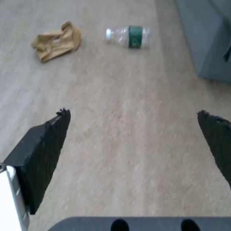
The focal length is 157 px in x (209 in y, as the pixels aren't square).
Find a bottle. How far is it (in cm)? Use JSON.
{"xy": [130, 35], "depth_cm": 60.4}
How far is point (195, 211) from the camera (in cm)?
34.0
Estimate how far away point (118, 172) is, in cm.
37.0
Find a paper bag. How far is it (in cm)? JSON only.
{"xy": [57, 41], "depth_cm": 55.3}
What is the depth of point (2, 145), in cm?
37.8
